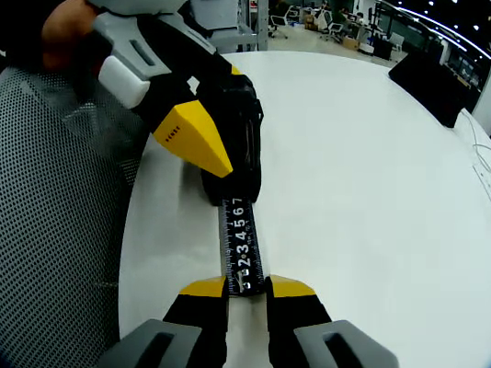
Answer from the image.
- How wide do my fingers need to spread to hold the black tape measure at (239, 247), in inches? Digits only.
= 1.0
